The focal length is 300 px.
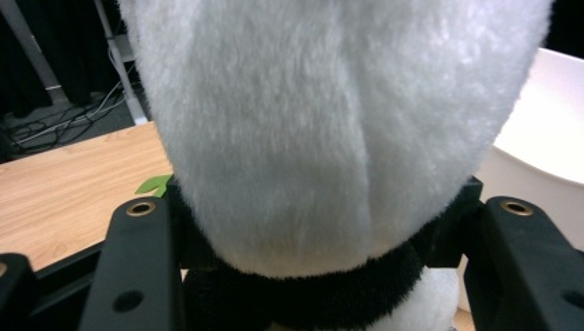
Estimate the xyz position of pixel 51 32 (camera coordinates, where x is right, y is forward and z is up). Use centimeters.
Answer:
(-124.8, 153.9, 69.2)

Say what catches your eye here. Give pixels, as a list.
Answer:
- white fur (331, 138)

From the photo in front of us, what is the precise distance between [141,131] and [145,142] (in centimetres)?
3.1

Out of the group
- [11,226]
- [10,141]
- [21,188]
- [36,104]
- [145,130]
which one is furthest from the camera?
[36,104]

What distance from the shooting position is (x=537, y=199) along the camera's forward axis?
147 millimetres

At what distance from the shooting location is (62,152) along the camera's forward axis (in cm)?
39.0

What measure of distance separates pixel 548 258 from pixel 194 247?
3.19 inches

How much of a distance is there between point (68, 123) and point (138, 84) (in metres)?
0.510

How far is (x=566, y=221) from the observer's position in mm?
143

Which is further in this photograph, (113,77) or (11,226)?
(113,77)

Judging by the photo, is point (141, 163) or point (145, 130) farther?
point (145, 130)

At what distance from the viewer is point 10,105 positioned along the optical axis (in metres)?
1.610

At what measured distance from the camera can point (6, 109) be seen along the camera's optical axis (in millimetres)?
1617

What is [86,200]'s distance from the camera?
324 mm

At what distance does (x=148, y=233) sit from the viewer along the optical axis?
6.8 centimetres

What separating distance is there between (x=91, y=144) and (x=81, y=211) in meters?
0.133

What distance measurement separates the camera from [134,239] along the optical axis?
0.066 m

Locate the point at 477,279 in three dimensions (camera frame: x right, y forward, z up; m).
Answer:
(0.047, 0.075, -0.029)
